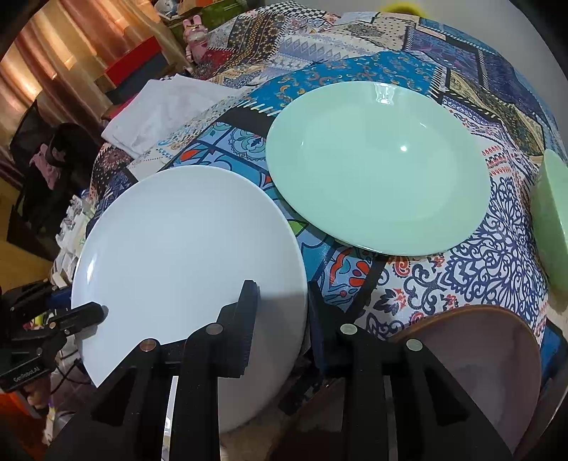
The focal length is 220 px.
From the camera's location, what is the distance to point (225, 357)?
0.065m

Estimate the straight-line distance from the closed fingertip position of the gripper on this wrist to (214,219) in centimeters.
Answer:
6.4

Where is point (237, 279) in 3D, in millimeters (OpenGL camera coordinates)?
(-23, -25, -123)

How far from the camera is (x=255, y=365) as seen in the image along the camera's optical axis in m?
0.096

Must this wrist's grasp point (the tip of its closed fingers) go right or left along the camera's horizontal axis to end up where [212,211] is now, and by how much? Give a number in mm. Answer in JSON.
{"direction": "left", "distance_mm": 44}

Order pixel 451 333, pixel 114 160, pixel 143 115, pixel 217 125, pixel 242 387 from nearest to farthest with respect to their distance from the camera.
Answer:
pixel 451 333 → pixel 242 387 → pixel 217 125 → pixel 114 160 → pixel 143 115

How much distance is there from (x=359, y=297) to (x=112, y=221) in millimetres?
196

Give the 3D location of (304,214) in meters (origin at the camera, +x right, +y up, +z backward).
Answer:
(0.015, 0.012, -0.126)

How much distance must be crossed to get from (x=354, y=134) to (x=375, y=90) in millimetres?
70

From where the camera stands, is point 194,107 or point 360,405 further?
point 194,107

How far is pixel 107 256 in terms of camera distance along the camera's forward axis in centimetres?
14.4

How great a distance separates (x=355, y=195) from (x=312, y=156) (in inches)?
1.80

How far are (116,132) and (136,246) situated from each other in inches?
22.19

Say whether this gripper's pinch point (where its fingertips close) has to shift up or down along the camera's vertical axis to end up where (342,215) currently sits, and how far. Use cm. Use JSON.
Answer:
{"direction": "up", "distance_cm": 4.8}

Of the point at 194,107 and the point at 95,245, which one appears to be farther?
the point at 194,107

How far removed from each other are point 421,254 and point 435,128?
0.423 feet

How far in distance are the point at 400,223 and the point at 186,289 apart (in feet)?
0.458

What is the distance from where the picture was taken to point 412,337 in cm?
7.7

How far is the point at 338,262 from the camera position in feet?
0.407

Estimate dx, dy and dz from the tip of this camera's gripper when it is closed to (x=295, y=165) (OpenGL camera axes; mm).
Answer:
(11, 85, -19)

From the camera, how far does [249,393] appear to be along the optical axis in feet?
0.291

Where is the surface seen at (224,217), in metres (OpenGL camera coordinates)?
(-0.034, 0.012, -0.137)

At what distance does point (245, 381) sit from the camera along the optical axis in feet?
0.307

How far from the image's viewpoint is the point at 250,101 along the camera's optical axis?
19.7 cm

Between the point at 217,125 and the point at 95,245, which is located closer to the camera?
the point at 95,245

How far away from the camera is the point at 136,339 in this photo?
0.386ft

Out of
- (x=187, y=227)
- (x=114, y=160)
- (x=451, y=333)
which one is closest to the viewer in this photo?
(x=451, y=333)
